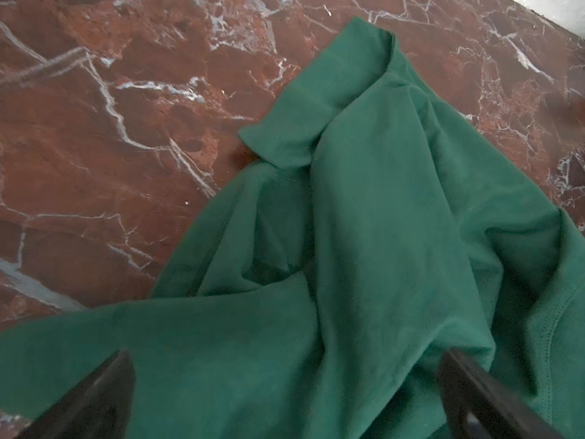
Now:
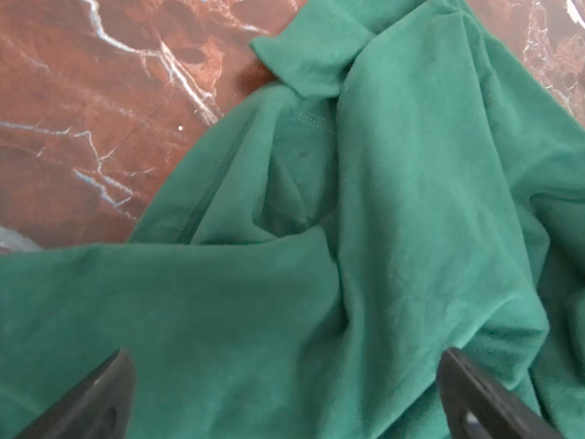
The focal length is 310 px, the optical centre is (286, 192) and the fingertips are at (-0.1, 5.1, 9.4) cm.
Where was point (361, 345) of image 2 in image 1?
[335, 369]
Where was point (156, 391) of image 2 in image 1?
[173, 415]
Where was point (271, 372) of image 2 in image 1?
[265, 396]
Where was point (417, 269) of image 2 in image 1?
[374, 302]
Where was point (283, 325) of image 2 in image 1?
[272, 356]
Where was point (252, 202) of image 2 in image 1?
[242, 259]
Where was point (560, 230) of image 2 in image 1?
[510, 259]
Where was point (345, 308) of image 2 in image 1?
[322, 339]
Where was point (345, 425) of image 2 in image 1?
[325, 437]
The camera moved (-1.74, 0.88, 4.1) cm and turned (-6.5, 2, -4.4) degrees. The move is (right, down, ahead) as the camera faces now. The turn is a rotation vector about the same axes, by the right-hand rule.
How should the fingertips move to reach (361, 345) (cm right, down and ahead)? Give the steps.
In image 1: (335, 369)
Lens distortion: small
Without the rotation = (335, 369) rotated by (6.5, -2, 4.4) degrees = (310, 327)
Disparity in x = 310 - 361 = -51 px
Pixels from centre = 310 - 286 = 24 px
Depth = (focal length × move right - pixels from centre × move ahead) / disparity = (310 × (-1.74) - 24 × 4.1) / (-51) = (-539.4 - 98.4) / (-51) = -637.8 / (-51) = 12.5 cm
Right of the camera ≈ 3.0 cm
Down from the camera ≈ 5.8 cm
Offset = (right, down, depth) - fingertips = (3.0, 5.8, 12.5) - (-0.1, 5.1, 9.4) = (3.1, 0.7, 3.1) cm
Would the fingertips close on that exact spot? no
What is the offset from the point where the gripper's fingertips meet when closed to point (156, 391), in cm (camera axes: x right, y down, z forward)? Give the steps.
In image 1: (173, 415)
Lens distortion: small, but non-square pixels can throw off triangulation
Depth ≈ 11.3 cm
Right of the camera ≈ -4.8 cm
Down from the camera ≈ 6.8 cm
Offset = (right, down, depth) - fingertips = (-4.8, 6.8, 11.3) - (-0.1, 5.1, 9.4) = (-4.7, 1.7, 1.9) cm
Would the fingertips close on that exact spot? no
